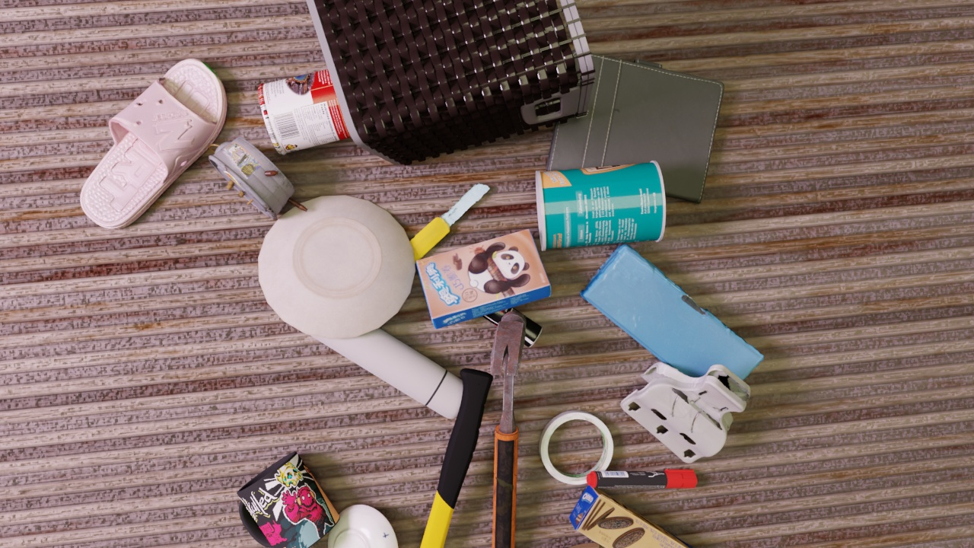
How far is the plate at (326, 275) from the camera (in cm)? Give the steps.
Endpoints: (257, 266), (415, 266)
Real size ≈ 19.2 cm
Size in pixels = 415 - 257 = 158 px
Focal length ≈ 700 px
Distance = focal length * real size / size in pixels = 700 * 19.2 / 158 = 85.1 cm
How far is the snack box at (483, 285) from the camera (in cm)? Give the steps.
Endpoints: (423, 294), (541, 260)
Real size ≈ 15.3 cm
Size in pixels = sqrt((541 - 423)^2 + (294 - 260)^2) = 123 px
Distance = focal length * real size / size in pixels = 700 * 15.3 / 123 = 87.1 cm
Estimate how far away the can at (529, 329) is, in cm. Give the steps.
Endpoints: (485, 315), (532, 346)
Real size ≈ 7.2 cm
Size in pixels = sqrt((532 - 485)^2 + (346 - 315)^2) = 56 px
Distance = focal length * real size / size in pixels = 700 * 7.2 / 56 = 90.0 cm
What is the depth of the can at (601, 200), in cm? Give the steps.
Endpoints: (537, 211), (665, 199)
Real size ≈ 15.9 cm
Size in pixels = sqrt((665 - 537)^2 + (211 - 199)^2) = 129 px
Distance = focal length * real size / size in pixels = 700 * 15.9 / 129 = 86.3 cm
